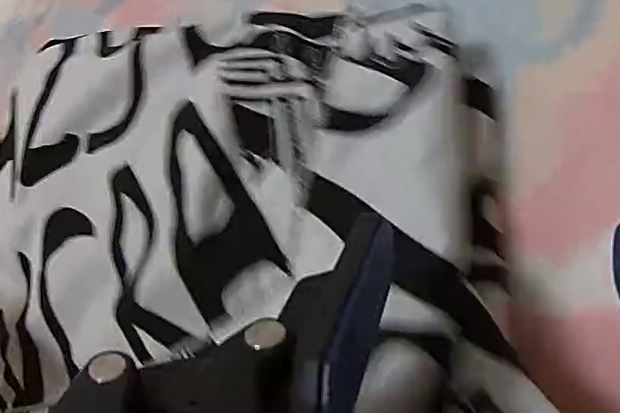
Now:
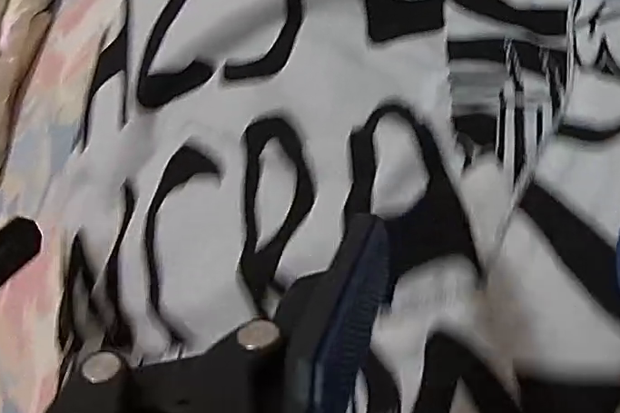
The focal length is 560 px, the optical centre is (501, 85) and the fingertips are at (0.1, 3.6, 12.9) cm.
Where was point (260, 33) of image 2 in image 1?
[113, 100]
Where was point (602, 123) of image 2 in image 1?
[367, 113]
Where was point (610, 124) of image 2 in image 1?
[375, 113]
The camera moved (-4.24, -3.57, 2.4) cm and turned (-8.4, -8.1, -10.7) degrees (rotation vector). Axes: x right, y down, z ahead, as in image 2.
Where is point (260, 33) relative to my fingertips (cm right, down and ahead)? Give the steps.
Match in image 1: (113, 100)
Lens distortion: noticeable, but triangulation still works here
Corrected for the turn = (113, 100) rotated by (8.4, 8.1, 10.7) degrees = (226, -41)
Shift in y = -41 − 33 = -74 px
Pixels from centre = -41 − 85 = -126 px
Depth = (focal length × move down − pixels from centre × move ahead) / shift = (560 × (-3.57) − (-126) × 2.4) / (-74) = (-1999.2 − (-302.4)) / (-74) = -1696.8 / (-74) = 22.9 cm
Right of the camera ≈ -10.6 cm
Down from the camera ≈ -2.3 cm
From the fingertips = (right, down, depth) − fingertips = (-10.6, -2.3, 22.9) − (0.1, 3.6, 12.9) = (-10.7, -5.9, 10.0) cm
Between the fingers? no
